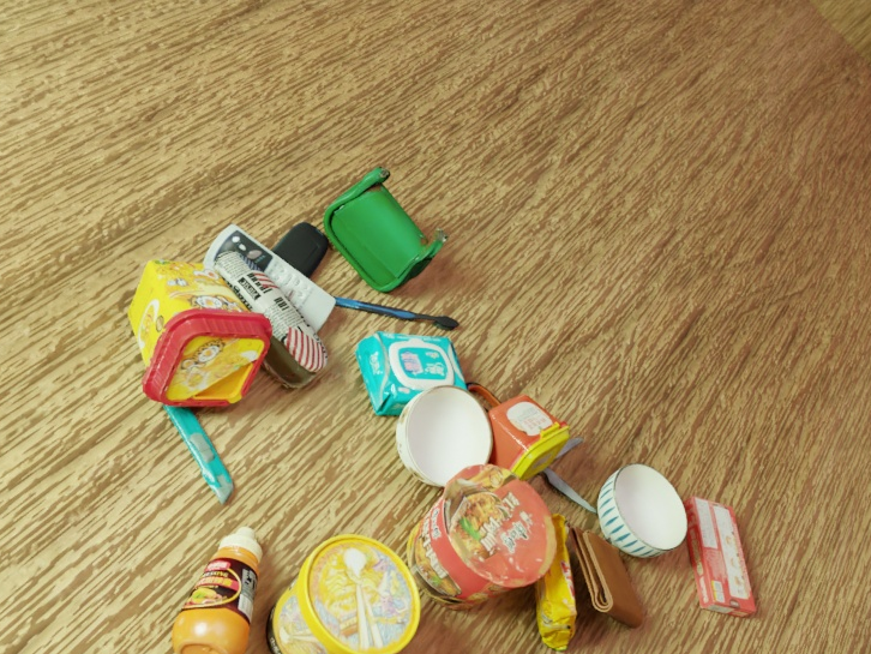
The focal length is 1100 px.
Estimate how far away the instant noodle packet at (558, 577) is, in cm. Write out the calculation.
Edge pixels: (553, 514), (558, 651)
Physical span across the line of sight ~ 15.0 cm
Apparent span = sqrt((558 - 553)**2 + (651 - 514)**2) = 137 px
Depth = focal length * physical span / apparent span = 1100 * 15.0 / 137 = 120.4 cm
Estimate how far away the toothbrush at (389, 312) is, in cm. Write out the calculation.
Edge pixels: (335, 303), (458, 324)
Physical span across the line of sight ~ 15.2 cm
Apparent span = sqrt((458 - 335)**2 + (324 - 303)**2) = 125 px
Depth = focal length * physical span / apparent span = 1100 * 15.2 / 125 = 133.8 cm
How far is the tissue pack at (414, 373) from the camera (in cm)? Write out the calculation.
Edge pixels: (363, 381), (456, 351)
Physical span across the line of sight ~ 11.3 cm
Apparent span = sqrt((456 - 363)**2 + (381 - 351)**2) = 98 px
Depth = focal length * physical span / apparent span = 1100 * 11.3 / 98 = 126.8 cm
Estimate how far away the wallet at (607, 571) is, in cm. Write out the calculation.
Edge pixels: (587, 530), (628, 626)
Physical span across the line of sight ~ 12.0 cm
Apparent span = sqrt((628 - 587)**2 + (626 - 530)**2) = 104 px
Depth = focal length * physical span / apparent span = 1100 * 12.0 / 104 = 126.9 cm
